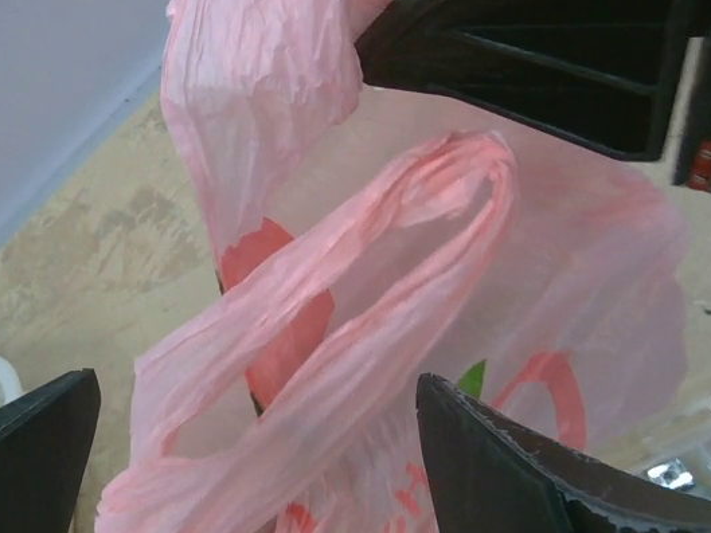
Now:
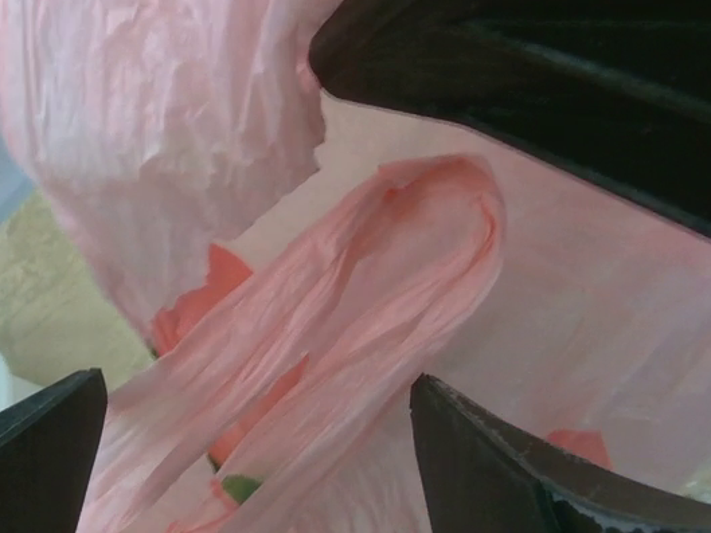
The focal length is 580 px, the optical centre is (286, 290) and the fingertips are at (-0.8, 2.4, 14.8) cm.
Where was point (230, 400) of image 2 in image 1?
[272, 328]
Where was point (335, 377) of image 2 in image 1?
[362, 339]
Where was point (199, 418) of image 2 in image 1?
[247, 343]
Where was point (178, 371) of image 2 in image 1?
[231, 313]
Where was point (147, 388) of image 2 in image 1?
[210, 320]
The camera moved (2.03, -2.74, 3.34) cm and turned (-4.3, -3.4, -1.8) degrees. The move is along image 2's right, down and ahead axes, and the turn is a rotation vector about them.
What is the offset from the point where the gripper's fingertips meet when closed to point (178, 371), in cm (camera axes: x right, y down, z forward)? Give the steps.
Match in image 1: (231, 313)
Lens distortion: small
Without the rotation = (231, 313) rotated by (4.3, 3.4, 1.8) degrees = (266, 268)
Disparity in y = 268 - 371 = -103 px
Pixels from centre = 268 - 290 = -22 px
Depth = (focal length * move down - pixels from centre * move ahead) / disparity = (580 * (-2.74) - (-22) * 3.34) / (-103) = (-1589.2 - (-73.48)) / (-103) = -1515.72 / (-103) = 14.7 cm
Right of the camera = (x - centre x) * depth / focal length = (178 - 286) * 14.7 / 580 = -2.7 cm
Down from the camera = (y - centre y) * depth / focal length = (371 - 290) * 14.7 / 580 = 2.1 cm
From the fingertips = (right, down, depth) - fingertips = (-2.7, 2.1, 14.7) - (-0.8, 2.4, 14.8) = (-1.9, -0.3, -0.1) cm
If I closed now, would that point be between the fingertips? yes
